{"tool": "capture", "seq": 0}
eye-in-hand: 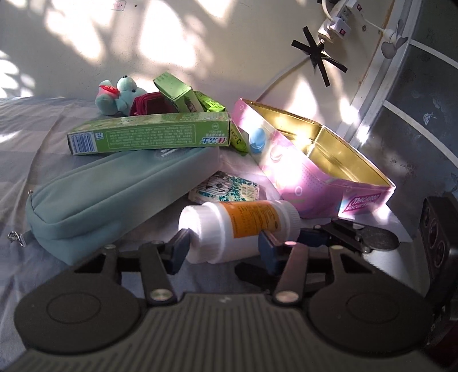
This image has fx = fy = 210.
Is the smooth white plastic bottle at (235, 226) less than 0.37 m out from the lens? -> Yep.
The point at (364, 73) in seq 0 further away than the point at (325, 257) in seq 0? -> Yep.
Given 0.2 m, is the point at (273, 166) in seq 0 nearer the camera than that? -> Nope.
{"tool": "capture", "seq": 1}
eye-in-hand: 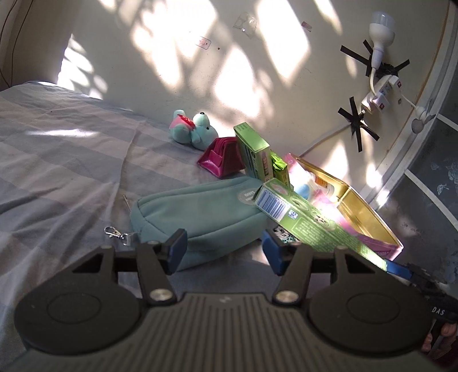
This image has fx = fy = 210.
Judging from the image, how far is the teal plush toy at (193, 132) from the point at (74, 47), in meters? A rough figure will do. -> Approx. 0.39 m.
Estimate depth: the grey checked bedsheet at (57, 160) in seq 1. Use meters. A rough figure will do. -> Approx. 0.21 m.
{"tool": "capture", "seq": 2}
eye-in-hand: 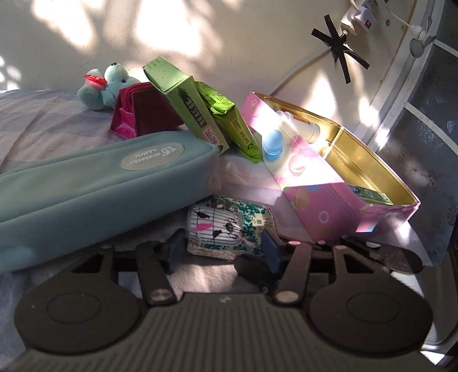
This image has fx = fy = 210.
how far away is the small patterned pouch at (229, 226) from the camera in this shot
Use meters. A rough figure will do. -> Approx. 0.16 m.
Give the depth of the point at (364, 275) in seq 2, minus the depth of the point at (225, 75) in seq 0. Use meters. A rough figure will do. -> -0.40 m.
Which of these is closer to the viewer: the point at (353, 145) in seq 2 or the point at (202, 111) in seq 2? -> The point at (202, 111) in seq 2.
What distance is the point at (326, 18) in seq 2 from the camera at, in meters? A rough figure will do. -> Approx. 0.33 m.
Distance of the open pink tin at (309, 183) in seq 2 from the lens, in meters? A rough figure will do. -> Approx. 0.23 m.
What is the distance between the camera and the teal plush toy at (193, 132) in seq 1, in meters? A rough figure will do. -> Approx. 0.41 m.
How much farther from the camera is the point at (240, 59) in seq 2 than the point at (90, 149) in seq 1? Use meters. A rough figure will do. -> 0.11 m.
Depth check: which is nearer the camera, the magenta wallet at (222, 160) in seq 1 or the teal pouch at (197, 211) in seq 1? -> The teal pouch.
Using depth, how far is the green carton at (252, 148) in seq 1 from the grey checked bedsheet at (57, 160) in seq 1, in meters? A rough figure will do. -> Approx. 0.28 m.
